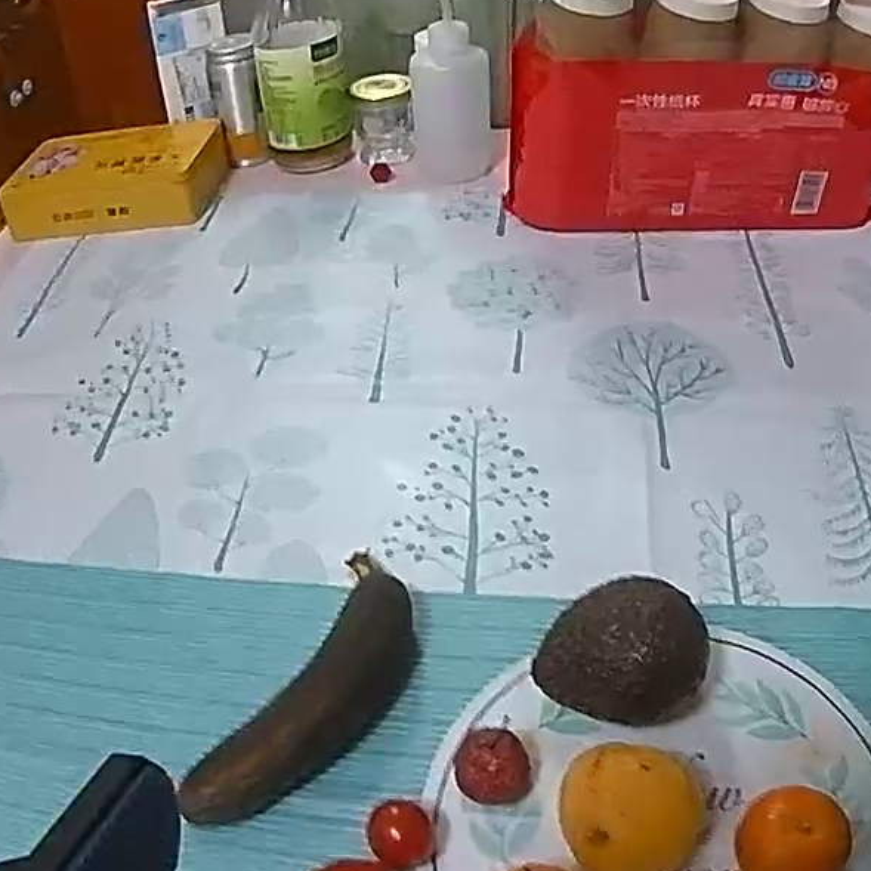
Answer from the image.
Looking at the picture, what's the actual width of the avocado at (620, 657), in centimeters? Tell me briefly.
6.3 cm wide.

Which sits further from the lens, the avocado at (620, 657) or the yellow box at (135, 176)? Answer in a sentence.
The yellow box is further away.

